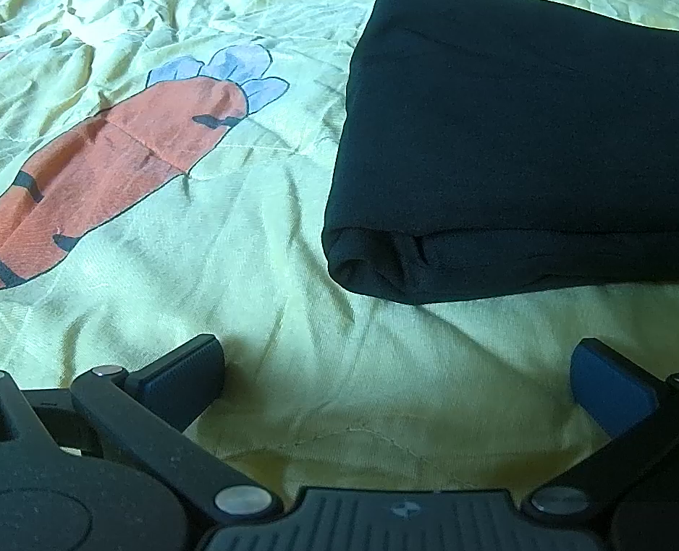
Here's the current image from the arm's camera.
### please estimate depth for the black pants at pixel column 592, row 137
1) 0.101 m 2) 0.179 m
2

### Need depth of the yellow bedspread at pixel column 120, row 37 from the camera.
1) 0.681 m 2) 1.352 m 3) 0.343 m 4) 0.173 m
3

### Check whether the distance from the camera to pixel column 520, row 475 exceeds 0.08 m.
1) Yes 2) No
1

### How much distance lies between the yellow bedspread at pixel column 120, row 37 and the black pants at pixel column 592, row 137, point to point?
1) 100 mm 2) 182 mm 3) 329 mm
3

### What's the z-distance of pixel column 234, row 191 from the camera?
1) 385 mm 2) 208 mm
2

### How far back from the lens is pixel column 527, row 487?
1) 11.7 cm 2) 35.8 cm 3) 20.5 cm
1

